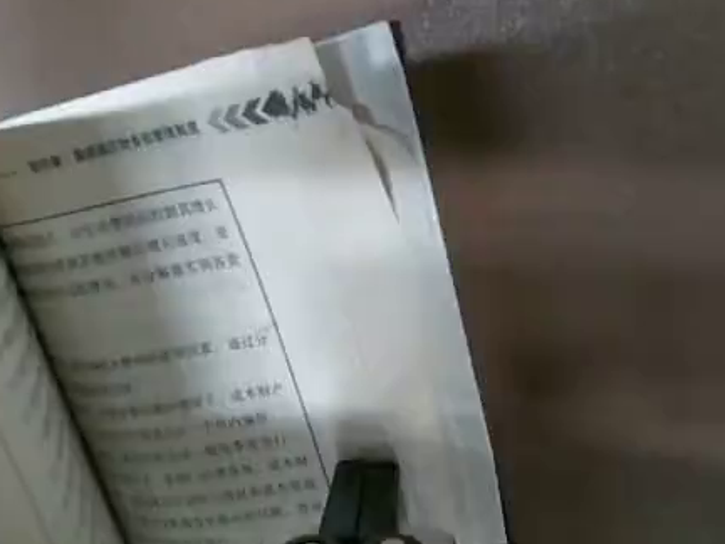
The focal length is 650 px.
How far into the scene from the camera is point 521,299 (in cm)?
11.9

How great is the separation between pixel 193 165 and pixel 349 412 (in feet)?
0.204

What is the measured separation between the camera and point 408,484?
0.146 meters

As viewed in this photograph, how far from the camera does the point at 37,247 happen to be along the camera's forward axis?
15.1 cm

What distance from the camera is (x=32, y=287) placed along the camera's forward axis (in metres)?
0.155

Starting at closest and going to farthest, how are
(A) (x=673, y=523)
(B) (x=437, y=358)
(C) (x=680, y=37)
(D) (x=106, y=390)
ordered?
1. (C) (x=680, y=37)
2. (A) (x=673, y=523)
3. (B) (x=437, y=358)
4. (D) (x=106, y=390)

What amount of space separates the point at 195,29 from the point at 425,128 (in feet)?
0.226

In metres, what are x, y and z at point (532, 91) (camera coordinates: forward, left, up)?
(0.103, -0.028, 0.029)

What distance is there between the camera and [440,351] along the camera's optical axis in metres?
0.133

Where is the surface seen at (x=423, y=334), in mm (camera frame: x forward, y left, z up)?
(133, -13, -13)

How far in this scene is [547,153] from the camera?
0.105m

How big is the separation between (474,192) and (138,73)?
107 mm

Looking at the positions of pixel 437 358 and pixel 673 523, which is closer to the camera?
pixel 673 523

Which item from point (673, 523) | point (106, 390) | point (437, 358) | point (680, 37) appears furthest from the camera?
point (106, 390)

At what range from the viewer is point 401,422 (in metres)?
0.142

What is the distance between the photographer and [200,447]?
15.8 centimetres

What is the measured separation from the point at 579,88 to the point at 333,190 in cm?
5.2

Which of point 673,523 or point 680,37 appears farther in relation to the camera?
point 673,523

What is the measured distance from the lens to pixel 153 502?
16.6 centimetres

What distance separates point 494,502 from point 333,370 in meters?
0.045

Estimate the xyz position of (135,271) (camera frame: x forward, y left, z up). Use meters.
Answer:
(0.147, 0.050, 0.000)
